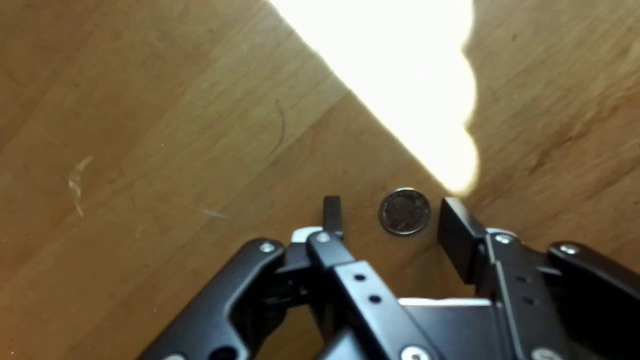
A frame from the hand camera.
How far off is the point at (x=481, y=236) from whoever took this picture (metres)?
about 0.129 metres

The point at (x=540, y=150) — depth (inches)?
about 6.4 inches

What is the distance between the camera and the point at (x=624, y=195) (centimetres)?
about 16.8 centimetres

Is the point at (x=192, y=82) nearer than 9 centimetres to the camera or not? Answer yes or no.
no

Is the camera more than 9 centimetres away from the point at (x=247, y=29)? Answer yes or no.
yes

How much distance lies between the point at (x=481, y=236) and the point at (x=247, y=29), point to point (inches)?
about 4.8 inches

